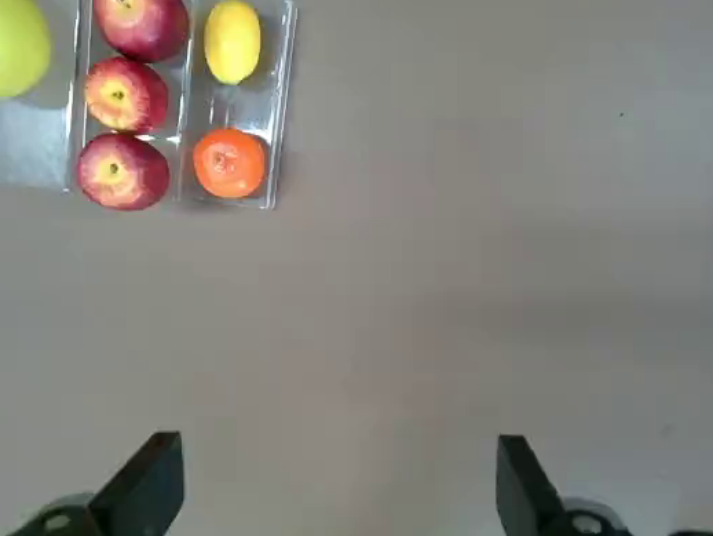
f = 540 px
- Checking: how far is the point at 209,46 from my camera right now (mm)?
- 556 mm
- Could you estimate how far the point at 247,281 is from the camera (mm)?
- 665 mm
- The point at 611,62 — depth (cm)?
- 59.2 cm
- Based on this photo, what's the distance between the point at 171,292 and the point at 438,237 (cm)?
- 33.9 cm
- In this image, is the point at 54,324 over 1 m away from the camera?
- nope
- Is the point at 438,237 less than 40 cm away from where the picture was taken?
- nope
